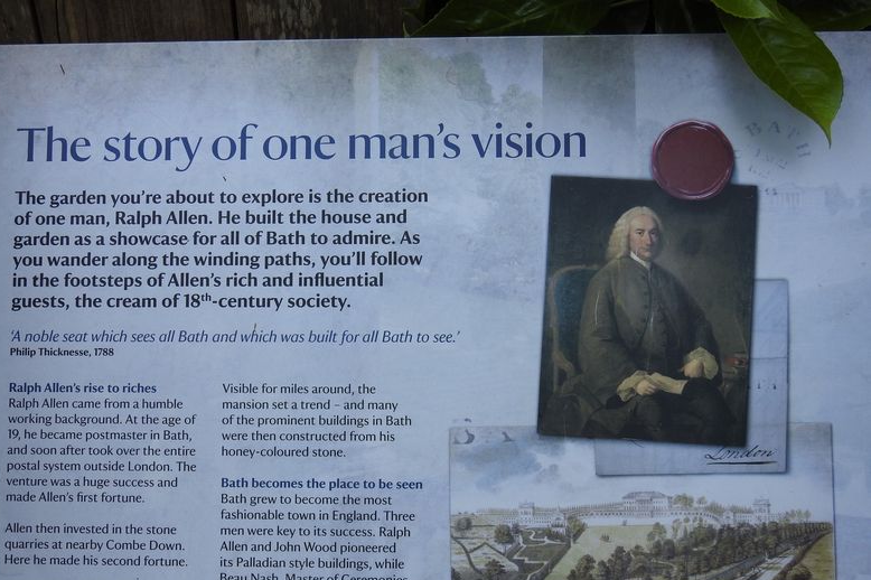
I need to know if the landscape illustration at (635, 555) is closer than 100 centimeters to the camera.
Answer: yes
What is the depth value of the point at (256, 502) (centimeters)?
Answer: 75.5 centimeters
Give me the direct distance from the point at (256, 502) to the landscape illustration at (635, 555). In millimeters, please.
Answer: 209 millimeters
